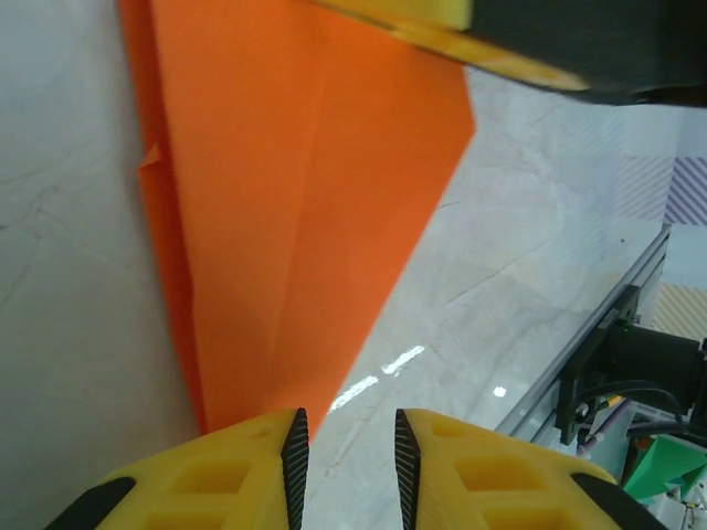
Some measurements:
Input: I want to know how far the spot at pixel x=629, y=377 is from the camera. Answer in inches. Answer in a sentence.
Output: The estimated depth of the spot at pixel x=629, y=377 from the camera is 13.6 in.
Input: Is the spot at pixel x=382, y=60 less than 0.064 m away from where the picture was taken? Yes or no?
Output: No.
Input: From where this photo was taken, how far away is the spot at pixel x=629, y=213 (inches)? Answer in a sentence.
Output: The estimated depth of the spot at pixel x=629, y=213 from the camera is 14.8 in.
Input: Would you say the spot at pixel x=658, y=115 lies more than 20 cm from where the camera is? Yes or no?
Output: Yes.
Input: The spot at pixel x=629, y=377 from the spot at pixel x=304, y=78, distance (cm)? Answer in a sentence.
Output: The spot at pixel x=629, y=377 and the spot at pixel x=304, y=78 are 36.8 cm apart.
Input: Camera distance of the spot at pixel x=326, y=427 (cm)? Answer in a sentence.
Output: Along the camera's viewing axis, the spot at pixel x=326, y=427 is 12.7 cm out.
